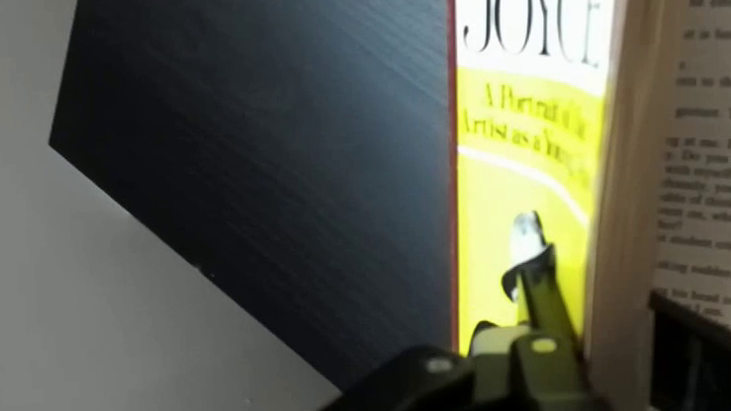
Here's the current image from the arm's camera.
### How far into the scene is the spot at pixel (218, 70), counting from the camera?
Depth: 0.334 meters.

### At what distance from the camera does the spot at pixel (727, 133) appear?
The spot at pixel (727, 133) sits about 0.212 meters away.

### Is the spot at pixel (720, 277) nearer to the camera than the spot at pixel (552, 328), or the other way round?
The spot at pixel (552, 328) is closest.

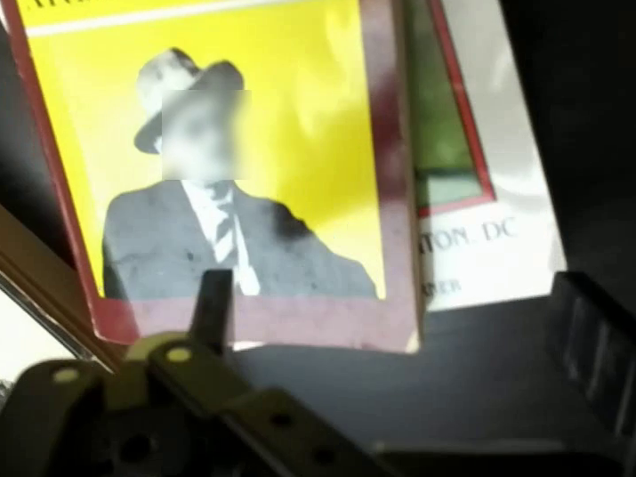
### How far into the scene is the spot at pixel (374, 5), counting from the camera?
Depth: 0.157 meters.

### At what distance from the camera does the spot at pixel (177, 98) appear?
The spot at pixel (177, 98) sits about 0.174 meters away.

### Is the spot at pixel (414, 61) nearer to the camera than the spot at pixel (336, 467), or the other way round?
The spot at pixel (336, 467) is closest.

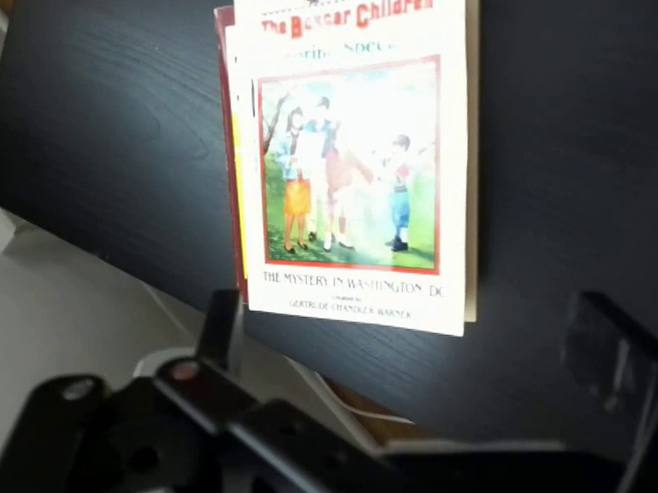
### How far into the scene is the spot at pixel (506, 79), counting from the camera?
Depth: 0.347 meters.

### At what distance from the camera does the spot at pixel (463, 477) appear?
The spot at pixel (463, 477) sits about 0.091 meters away.

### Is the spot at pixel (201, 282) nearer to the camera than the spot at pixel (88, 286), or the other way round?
The spot at pixel (201, 282) is closest.

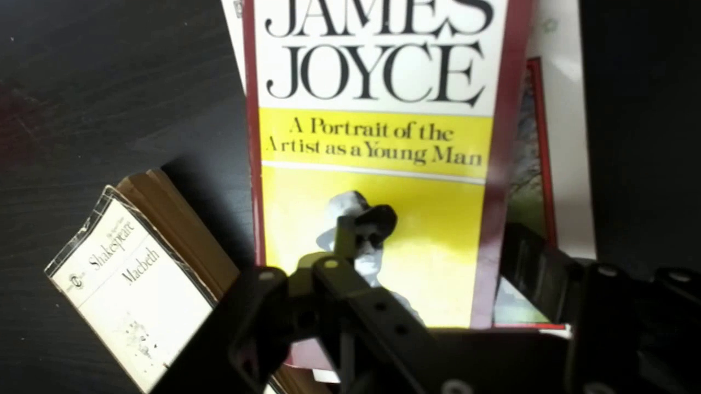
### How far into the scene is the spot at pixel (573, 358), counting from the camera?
Depth: 0.076 meters.

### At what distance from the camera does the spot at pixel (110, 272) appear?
The spot at pixel (110, 272) sits about 0.234 meters away.

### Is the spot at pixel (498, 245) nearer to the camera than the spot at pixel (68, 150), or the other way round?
The spot at pixel (498, 245) is closest.

